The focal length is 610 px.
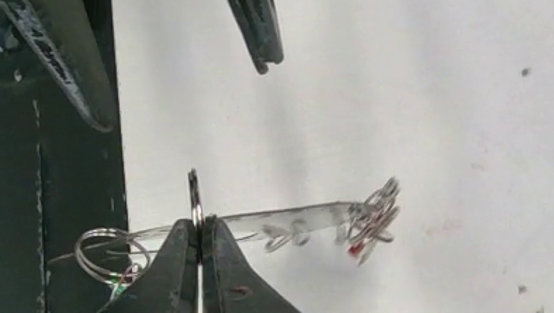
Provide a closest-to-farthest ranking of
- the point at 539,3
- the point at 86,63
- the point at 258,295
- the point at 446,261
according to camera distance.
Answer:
the point at 258,295
the point at 86,63
the point at 446,261
the point at 539,3

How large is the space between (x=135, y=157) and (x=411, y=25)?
215mm

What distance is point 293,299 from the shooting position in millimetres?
380

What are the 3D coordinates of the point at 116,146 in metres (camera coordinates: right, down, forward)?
(-0.116, -0.007, 0.425)

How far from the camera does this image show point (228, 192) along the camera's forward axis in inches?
16.02

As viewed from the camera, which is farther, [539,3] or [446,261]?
[539,3]

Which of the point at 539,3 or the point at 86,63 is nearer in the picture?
the point at 86,63

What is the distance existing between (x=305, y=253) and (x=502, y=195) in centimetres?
12.6

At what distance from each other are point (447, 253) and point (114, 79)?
261mm

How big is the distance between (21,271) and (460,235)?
0.947 feet

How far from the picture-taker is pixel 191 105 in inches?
16.97

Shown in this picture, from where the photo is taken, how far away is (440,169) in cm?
40.1

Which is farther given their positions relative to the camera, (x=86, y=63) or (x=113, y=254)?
(x=113, y=254)

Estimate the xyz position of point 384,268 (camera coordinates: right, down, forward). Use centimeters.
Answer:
(6.5, 6.9, 38.2)

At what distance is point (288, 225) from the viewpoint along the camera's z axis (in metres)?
0.40

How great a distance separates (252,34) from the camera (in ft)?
0.50

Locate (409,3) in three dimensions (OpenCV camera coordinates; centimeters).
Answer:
(9.2, -10.9, 44.5)

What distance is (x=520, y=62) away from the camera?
42.3 centimetres

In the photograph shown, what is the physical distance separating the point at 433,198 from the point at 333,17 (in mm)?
148

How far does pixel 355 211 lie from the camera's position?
15.55 inches

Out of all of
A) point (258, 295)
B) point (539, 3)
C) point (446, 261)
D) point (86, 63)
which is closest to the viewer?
point (258, 295)

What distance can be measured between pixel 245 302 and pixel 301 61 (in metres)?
0.36

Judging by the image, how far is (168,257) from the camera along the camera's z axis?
11.3cm
